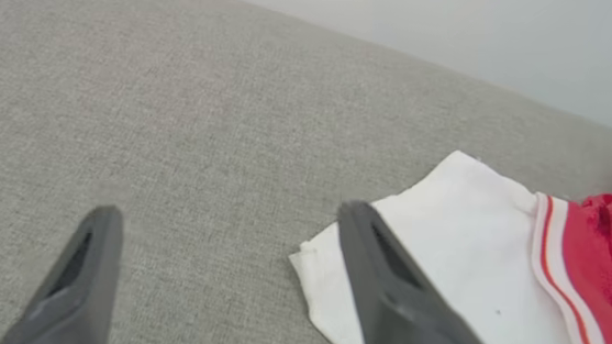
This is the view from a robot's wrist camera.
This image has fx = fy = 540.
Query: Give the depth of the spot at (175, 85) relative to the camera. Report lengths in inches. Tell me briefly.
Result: The spot at (175, 85) is at a depth of 11.9in.
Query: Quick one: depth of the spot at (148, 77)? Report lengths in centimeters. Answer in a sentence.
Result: In camera coordinates, the spot at (148, 77) has a depth of 29.9cm.
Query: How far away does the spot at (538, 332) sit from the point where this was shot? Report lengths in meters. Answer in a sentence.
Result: Looking through the camera, the spot at (538, 332) is about 0.241m away.
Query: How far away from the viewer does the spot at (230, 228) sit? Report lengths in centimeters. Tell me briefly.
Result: The depth of the spot at (230, 228) is 23.4cm.
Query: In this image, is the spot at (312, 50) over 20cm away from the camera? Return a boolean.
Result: True
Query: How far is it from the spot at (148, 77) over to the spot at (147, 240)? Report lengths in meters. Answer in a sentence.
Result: The distance of the spot at (148, 77) from the spot at (147, 240) is about 0.119m.
